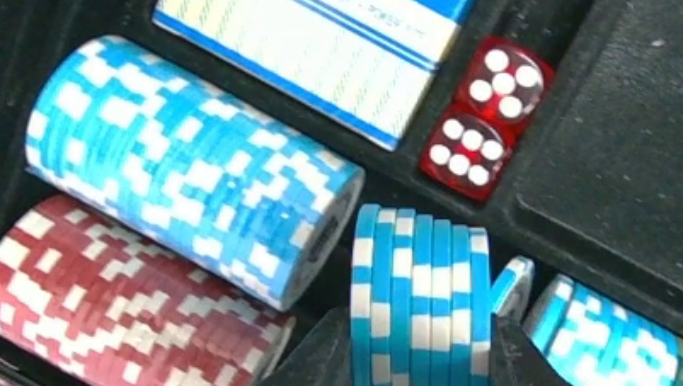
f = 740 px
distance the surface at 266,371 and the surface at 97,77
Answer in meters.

0.079

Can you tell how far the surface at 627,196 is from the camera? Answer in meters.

0.181

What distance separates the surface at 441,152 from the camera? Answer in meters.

0.169

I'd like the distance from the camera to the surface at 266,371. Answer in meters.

0.184

